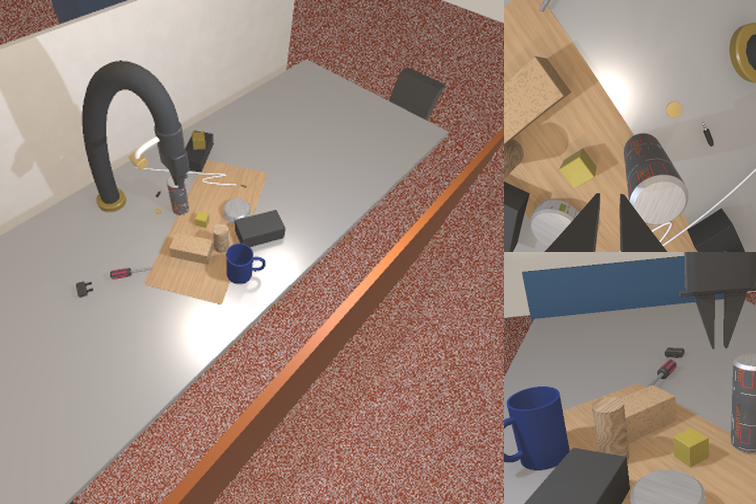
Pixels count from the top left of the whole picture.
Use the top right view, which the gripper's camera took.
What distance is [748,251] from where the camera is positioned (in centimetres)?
38.7

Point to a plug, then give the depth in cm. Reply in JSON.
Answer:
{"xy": [708, 135], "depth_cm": 29.8}

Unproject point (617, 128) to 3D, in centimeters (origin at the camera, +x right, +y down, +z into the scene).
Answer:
(-1.8, 0.3, 29.5)

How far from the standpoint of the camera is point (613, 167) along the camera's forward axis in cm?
30.8

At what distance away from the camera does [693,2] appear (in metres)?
0.260

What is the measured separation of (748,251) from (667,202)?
39.2 cm

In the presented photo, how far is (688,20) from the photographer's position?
0.266m

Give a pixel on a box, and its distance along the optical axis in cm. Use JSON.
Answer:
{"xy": [522, 100], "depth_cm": 22.9}

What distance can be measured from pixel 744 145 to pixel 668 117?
0.469ft

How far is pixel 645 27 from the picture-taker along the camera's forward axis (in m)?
0.265

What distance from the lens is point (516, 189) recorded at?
30.0 centimetres

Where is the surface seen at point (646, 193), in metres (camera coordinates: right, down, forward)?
(0.014, 0.055, 0.171)

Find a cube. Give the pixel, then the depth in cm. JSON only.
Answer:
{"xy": [578, 168], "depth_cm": 26.8}

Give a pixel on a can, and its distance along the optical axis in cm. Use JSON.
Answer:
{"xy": [653, 181], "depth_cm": 17.1}

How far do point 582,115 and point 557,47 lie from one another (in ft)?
0.324

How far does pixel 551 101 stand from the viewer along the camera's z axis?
233 millimetres

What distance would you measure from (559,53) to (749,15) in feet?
0.948

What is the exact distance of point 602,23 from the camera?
260 millimetres

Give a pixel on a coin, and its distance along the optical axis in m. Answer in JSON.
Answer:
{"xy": [674, 109], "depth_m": 0.293}
